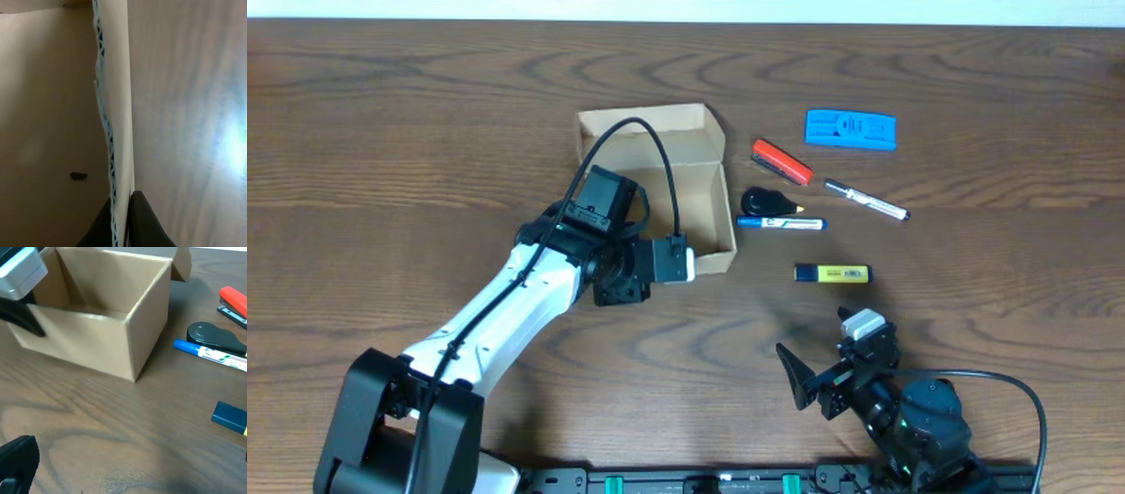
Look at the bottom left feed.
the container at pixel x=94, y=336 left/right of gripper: left
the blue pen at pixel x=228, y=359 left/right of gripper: right
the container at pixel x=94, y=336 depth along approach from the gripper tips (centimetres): 16.5
